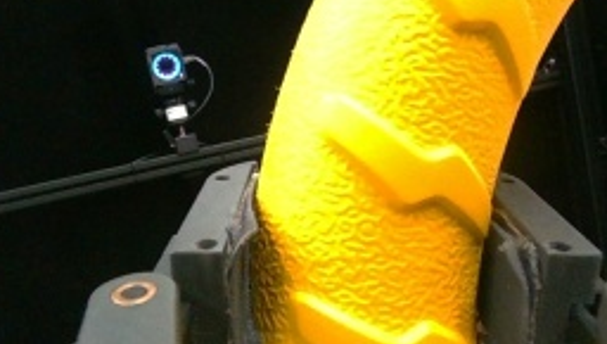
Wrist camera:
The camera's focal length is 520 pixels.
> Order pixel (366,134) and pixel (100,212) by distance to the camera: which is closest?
Pixel (366,134)
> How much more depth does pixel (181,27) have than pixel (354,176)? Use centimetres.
Roughly 106.0 cm
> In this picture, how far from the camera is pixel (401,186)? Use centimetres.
Roughly 7.5 cm
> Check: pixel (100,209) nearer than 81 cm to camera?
No
